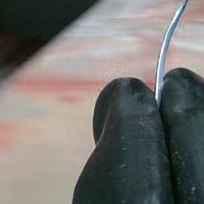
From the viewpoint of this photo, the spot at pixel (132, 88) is 90 millimetres away.
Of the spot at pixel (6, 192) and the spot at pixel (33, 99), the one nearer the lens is the spot at pixel (6, 192).
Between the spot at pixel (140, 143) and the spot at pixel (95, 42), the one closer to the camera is the spot at pixel (140, 143).
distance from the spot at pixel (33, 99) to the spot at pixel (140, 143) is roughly 219 millimetres
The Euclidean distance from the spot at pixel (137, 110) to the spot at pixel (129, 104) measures 4 millimetres.
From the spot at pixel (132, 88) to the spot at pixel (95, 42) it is 267 millimetres.
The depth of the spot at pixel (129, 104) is 81 millimetres.
